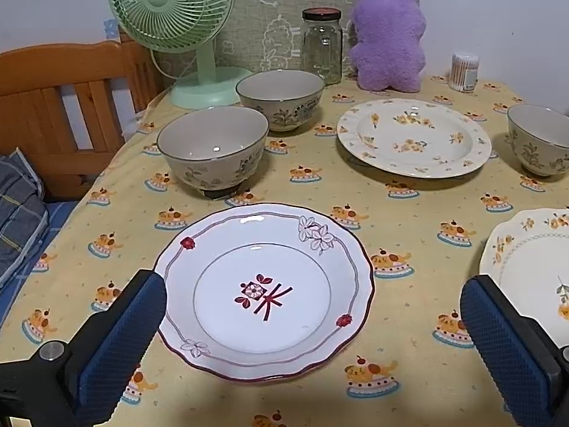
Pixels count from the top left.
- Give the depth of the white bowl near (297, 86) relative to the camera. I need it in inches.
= 21.8
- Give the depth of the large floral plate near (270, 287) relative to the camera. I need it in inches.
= 11.7
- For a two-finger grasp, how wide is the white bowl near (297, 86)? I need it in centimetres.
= 10.3
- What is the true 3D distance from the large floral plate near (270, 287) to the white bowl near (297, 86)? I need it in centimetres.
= 34.1
